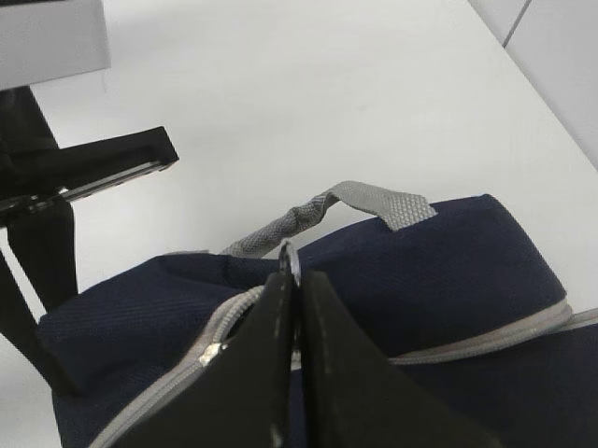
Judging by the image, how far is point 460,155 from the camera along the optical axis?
45.0cm

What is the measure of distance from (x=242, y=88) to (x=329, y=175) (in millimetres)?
143

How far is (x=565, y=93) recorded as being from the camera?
0.462 m

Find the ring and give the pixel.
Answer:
[291, 259]

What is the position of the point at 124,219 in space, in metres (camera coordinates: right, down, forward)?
(-0.159, 0.012, 0.414)

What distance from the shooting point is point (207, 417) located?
62mm

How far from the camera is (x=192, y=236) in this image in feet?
1.336

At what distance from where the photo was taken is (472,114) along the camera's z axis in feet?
1.557

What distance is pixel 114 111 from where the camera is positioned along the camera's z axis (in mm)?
474

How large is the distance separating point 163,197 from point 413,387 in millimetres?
385

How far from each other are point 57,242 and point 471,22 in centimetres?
51.6

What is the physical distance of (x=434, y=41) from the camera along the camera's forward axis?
526mm

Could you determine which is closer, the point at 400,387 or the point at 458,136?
the point at 400,387

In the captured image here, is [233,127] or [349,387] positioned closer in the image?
[349,387]

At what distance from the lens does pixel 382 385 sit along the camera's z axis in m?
0.070

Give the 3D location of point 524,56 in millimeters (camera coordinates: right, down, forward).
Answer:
(244, -164, 505)

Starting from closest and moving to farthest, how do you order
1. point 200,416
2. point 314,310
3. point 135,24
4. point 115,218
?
point 200,416 < point 314,310 < point 115,218 < point 135,24

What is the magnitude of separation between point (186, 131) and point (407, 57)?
256 mm
